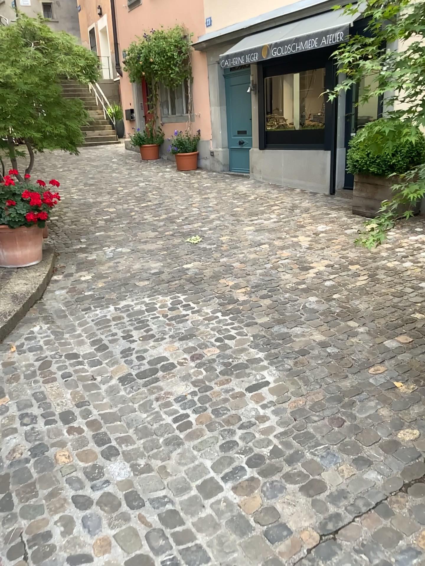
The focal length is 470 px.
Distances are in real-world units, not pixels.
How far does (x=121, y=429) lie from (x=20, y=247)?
8.76 ft

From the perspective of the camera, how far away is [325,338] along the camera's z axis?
315cm

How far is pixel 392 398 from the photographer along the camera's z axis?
251cm

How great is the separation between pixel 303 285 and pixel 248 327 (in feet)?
2.94

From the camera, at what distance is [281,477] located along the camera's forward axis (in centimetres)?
204

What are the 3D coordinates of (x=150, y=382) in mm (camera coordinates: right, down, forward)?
(-358, 621, 2766)

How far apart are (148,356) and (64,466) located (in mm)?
1025

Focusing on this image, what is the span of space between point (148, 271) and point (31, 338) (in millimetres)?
1443

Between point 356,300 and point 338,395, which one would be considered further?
point 356,300

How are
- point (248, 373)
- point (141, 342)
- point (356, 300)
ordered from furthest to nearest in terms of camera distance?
1. point (356, 300)
2. point (141, 342)
3. point (248, 373)

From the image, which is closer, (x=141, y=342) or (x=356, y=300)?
(x=141, y=342)

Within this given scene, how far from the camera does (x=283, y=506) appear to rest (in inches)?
74.5

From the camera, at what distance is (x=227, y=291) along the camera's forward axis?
3961 millimetres

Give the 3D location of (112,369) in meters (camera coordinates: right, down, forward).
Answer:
(-0.61, 0.57, 2.91)

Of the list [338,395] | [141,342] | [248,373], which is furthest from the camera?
[141,342]

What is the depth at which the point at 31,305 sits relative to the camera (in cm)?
382

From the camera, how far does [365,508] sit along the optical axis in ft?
6.10

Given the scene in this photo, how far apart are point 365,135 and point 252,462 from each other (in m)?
1.51

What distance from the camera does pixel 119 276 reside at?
174 inches

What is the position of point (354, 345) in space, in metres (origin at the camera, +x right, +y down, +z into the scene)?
(0.92, 0.44, 3.05)

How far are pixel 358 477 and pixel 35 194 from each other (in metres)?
3.68

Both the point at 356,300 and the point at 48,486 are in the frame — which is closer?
the point at 48,486

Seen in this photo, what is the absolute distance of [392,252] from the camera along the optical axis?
4.76 meters
